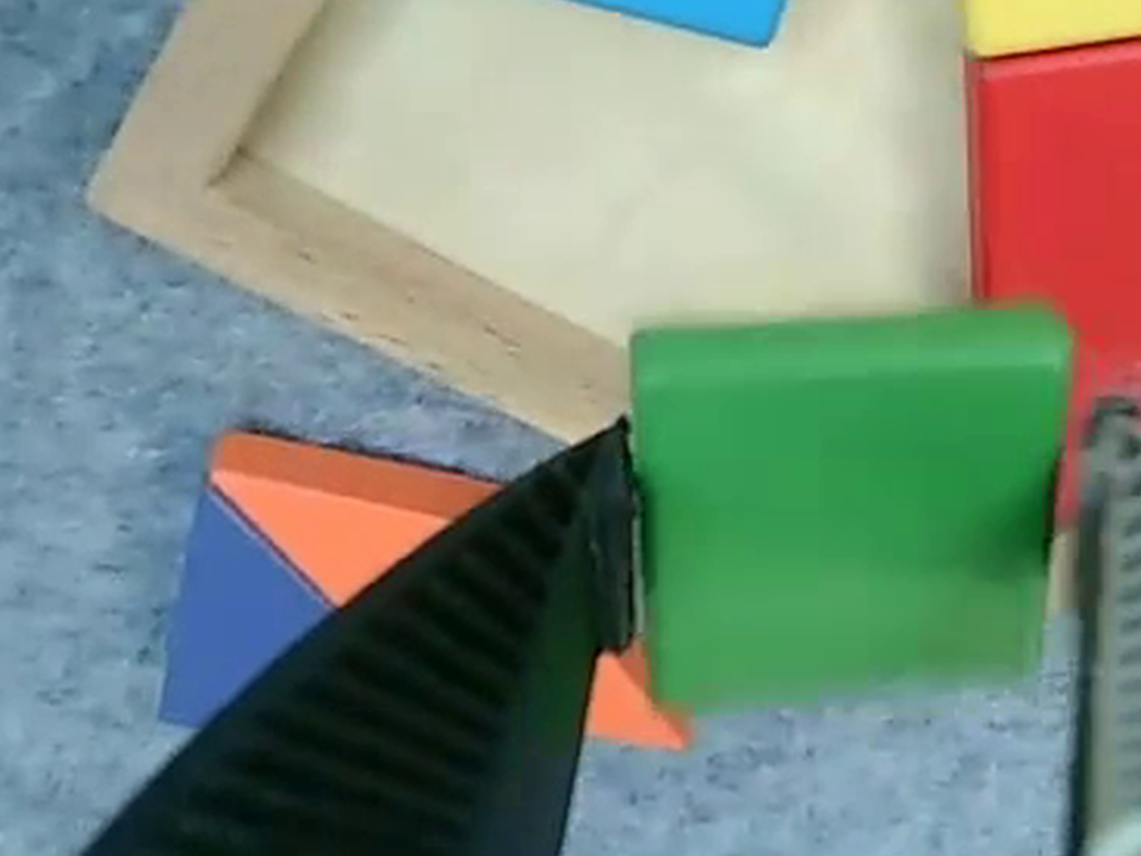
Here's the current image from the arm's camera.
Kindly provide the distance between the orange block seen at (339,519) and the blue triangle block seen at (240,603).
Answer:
1.9 cm.
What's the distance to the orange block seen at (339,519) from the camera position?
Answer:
16.1 cm.
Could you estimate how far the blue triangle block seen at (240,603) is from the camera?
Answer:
16.9 cm.
